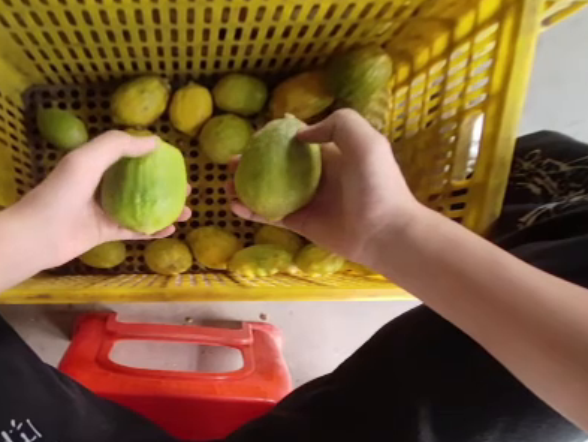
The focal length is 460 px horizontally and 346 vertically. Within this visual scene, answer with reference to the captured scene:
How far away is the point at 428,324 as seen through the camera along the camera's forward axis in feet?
1.07

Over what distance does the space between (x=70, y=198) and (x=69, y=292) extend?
0.18 metres

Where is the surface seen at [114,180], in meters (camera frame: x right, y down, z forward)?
(-0.111, -0.035, 0.302)

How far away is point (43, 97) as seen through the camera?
0.64m

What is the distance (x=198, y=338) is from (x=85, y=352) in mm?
151

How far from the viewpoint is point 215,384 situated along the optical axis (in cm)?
43.2

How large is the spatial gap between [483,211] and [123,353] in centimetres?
49.1

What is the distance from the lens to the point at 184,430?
1.145 ft

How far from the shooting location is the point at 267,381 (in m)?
0.47

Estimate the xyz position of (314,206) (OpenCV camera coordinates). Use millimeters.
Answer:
(11, -10, 340)

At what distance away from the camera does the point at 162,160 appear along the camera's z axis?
1.015 ft

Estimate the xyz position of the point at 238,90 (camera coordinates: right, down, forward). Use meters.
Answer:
(-0.072, -0.187, 0.636)

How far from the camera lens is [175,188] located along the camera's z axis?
319 mm

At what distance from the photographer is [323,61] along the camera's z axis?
0.64 meters

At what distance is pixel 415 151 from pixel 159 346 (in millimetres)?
450

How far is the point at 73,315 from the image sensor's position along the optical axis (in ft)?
2.14

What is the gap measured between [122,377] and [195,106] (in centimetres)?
42.8
